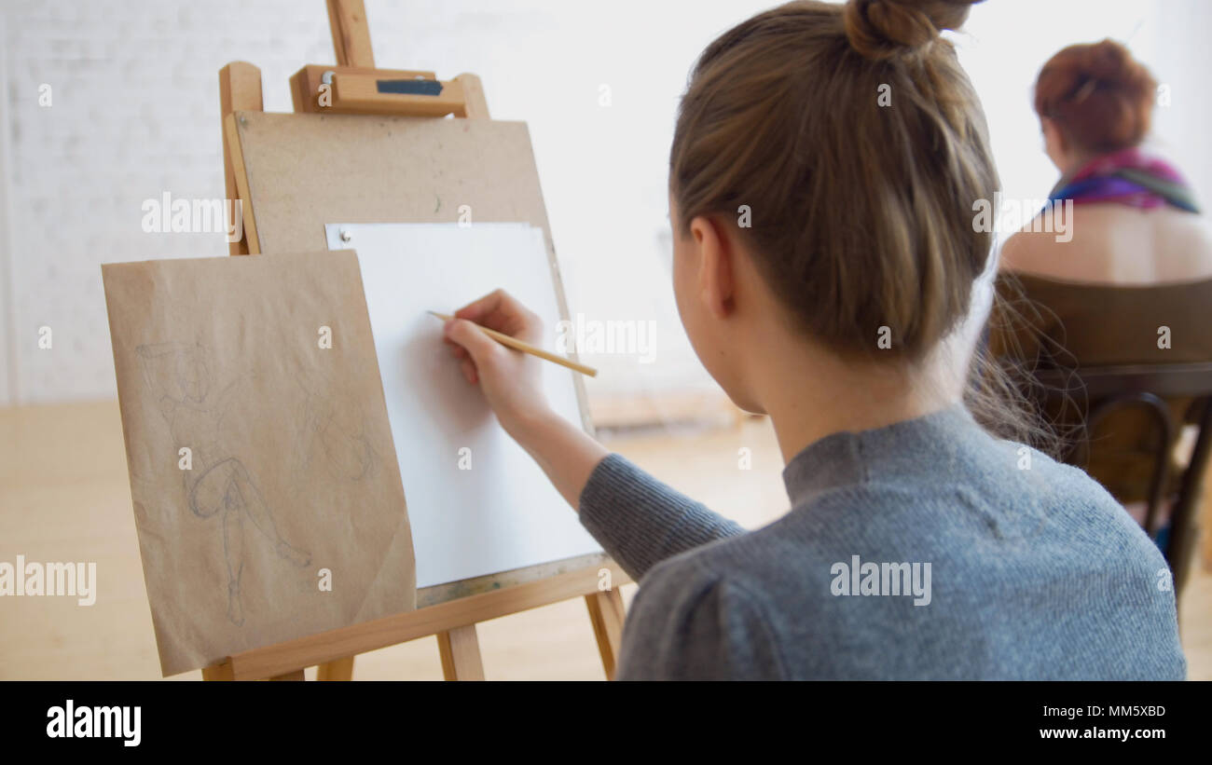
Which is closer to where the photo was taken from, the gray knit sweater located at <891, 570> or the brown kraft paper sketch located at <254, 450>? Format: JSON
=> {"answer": "gray knit sweater"}
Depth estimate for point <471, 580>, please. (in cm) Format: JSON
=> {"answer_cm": 144.3}
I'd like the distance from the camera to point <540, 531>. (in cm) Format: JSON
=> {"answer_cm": 150.4}
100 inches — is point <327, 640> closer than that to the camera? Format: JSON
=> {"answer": true}
